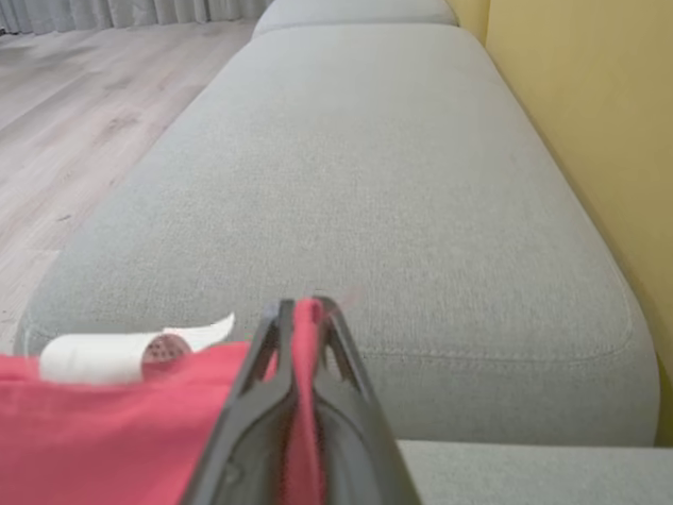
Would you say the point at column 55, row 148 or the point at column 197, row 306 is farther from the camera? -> the point at column 55, row 148
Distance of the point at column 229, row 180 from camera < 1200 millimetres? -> yes
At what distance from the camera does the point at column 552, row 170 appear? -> approx. 612 millimetres
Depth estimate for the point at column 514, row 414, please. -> approx. 389 millimetres
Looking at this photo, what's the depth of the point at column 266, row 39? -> approx. 1179 millimetres
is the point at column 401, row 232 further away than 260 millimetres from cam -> yes
